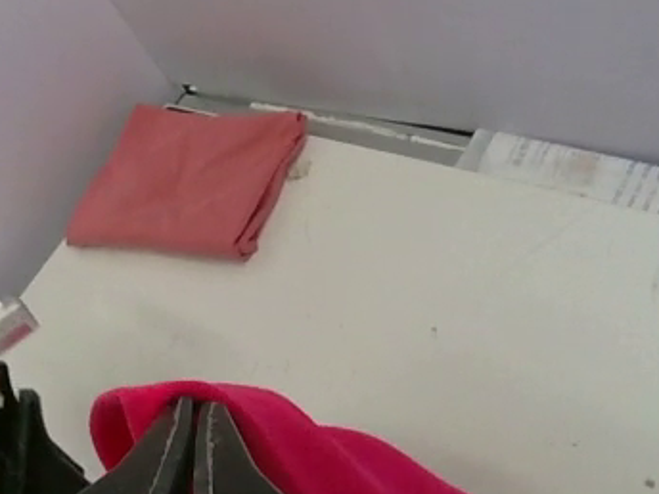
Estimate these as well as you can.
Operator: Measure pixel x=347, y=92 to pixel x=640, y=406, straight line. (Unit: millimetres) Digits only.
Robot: 461
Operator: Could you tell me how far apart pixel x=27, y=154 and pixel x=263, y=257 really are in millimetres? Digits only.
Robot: 347
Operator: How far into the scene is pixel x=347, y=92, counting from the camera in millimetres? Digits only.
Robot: 866
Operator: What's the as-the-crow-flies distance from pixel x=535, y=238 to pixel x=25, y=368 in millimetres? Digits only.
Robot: 565
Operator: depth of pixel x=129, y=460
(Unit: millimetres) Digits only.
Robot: 99
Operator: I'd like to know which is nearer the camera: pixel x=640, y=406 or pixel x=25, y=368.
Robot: pixel x=640, y=406
